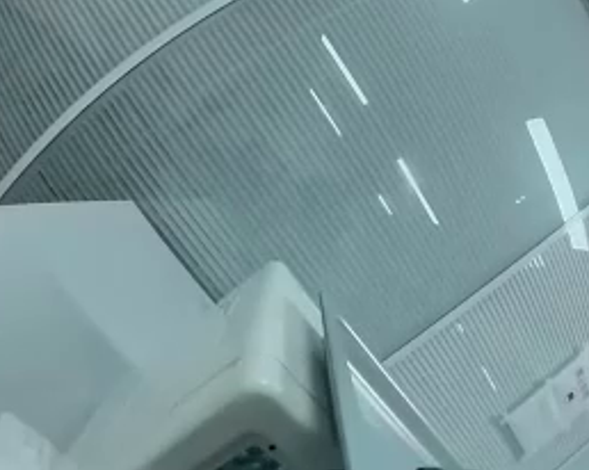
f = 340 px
What's the z-distance of the spot at pixel (144, 309) from the camera in inches?
Answer:
23.6 inches
depth of the spot at pixel (386, 181)
Use inches.
Answer:
36.1 inches
How far is the spot at pixel (147, 154) from where the picture was taken in inches?
Answer:
35.4 inches
Need depth of the spot at pixel (514, 265) from the camera. Use inches.
Answer:
37.2 inches
Using depth, how far is the spot at pixel (466, 441) from the spot at pixel (147, 154) in inches?
Answer:
54.6 inches
For this image, is the spot at pixel (555, 224) less than 70 inches away from the camera?
Answer:
yep
Does the gap between the lens and the spot at pixel (471, 411) exceed 65 inches?
Answer:
nope
What's the range from the camera to the spot at pixel (466, 441) in inches?
Answer:
39.6 inches
